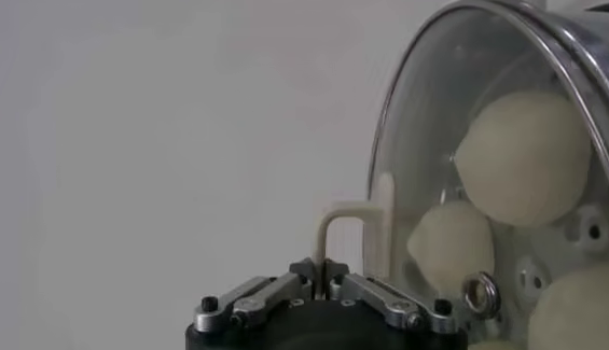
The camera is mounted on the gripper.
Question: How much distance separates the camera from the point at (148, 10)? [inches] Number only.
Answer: 20.0

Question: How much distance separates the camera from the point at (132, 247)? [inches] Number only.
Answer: 19.4

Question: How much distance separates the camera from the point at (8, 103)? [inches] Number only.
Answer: 18.8

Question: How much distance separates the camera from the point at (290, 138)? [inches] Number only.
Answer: 20.5

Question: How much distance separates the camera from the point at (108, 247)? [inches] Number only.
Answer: 19.3

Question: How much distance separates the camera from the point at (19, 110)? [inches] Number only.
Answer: 18.9

